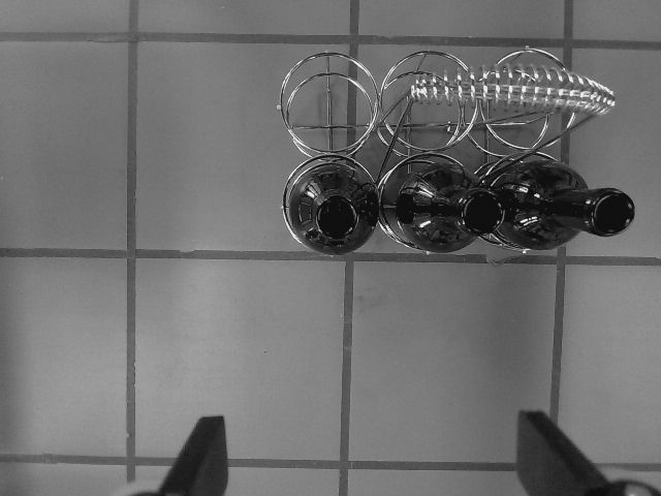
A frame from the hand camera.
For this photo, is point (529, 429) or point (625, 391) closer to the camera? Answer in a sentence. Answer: When point (529, 429) and point (625, 391) are compared by distance to the camera, the closer is point (529, 429).
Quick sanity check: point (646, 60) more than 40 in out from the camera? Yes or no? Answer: no
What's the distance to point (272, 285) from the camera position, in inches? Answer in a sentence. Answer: Point (272, 285) sits 21.2 in from the camera.
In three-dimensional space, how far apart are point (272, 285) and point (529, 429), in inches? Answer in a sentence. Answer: The direct distance between point (272, 285) and point (529, 429) works out to 16.6 in.
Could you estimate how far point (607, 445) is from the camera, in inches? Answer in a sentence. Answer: Seen from the camera, point (607, 445) lies at a depth of 21.6 in.
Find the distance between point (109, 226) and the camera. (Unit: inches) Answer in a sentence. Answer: The camera depth at point (109, 226) is 21.1 in.
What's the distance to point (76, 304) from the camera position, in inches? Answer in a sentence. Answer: The distance from the camera to point (76, 304) is 21.2 in.
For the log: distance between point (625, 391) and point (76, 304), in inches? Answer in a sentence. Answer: Point (625, 391) and point (76, 304) are 24.7 in apart.
